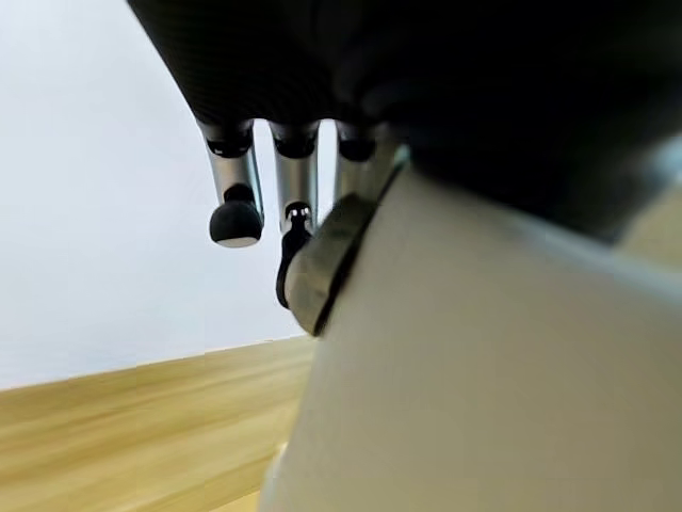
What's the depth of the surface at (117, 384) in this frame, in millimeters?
Estimated at 125 millimeters.
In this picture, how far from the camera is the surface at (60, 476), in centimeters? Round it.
Maybe 11 centimeters.
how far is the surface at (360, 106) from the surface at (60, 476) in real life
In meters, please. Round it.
approx 0.14 meters
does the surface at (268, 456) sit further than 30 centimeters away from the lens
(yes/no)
No.
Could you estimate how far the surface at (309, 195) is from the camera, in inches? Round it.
I'd estimate 5 inches.
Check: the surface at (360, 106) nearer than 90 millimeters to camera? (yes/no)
Yes.
